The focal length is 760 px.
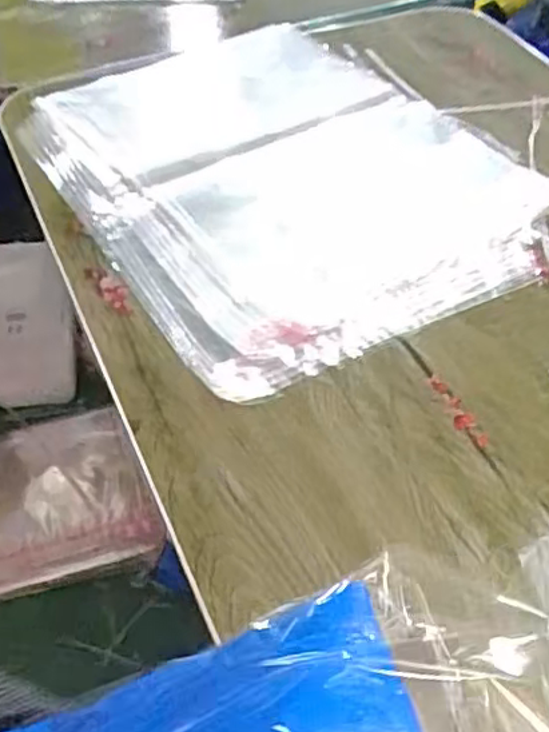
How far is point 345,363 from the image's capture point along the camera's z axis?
565mm

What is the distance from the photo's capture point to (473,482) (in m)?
0.490

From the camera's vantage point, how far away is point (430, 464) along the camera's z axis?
496 mm

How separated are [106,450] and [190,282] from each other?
481 mm

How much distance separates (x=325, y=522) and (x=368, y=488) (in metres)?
0.038

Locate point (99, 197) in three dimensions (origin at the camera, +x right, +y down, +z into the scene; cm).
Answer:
(-15.3, -14.6, 67.7)

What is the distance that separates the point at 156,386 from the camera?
1.762ft

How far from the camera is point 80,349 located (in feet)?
3.519

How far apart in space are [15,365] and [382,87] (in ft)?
1.988

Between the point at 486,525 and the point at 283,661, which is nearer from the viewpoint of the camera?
the point at 283,661

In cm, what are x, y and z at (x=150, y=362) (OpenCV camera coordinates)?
(-9.1, -0.1, 55.4)

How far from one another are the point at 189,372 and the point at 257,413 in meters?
0.061

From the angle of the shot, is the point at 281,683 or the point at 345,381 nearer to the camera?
the point at 281,683

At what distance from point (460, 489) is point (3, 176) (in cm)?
98.3

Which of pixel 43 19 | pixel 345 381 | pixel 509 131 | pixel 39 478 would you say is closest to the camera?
pixel 345 381

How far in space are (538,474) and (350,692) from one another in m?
0.268

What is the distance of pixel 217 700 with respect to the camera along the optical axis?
28.8cm

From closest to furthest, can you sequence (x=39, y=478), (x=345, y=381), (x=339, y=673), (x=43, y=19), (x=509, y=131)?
(x=339, y=673) → (x=345, y=381) → (x=509, y=131) → (x=43, y=19) → (x=39, y=478)

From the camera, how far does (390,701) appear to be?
27.7 cm

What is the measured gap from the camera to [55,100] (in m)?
0.793

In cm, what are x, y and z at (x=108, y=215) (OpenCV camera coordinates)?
(-14.5, -13.0, 67.6)

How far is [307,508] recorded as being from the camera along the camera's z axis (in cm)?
47.5

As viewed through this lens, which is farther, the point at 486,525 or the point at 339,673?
the point at 486,525
